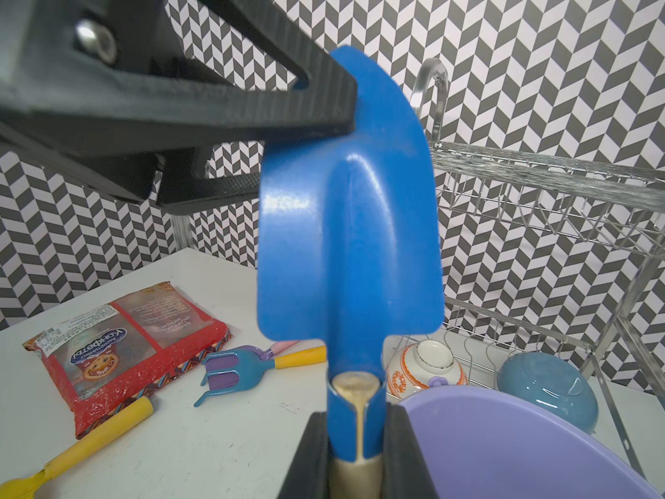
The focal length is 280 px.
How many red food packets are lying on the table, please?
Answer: One
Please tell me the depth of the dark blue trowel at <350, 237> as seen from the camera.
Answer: 8.2 centimeters
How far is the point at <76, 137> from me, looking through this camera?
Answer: 6.4 centimeters
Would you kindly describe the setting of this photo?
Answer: A white tabletop with a metal rack, in front of walls with a black, white and grey geometric pattern.
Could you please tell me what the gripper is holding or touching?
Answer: A blue trowel
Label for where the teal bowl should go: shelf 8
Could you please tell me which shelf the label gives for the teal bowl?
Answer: Shelf 8
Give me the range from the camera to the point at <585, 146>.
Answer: 40.9 centimeters
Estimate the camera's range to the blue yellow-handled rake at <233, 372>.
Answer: 41.4 centimeters
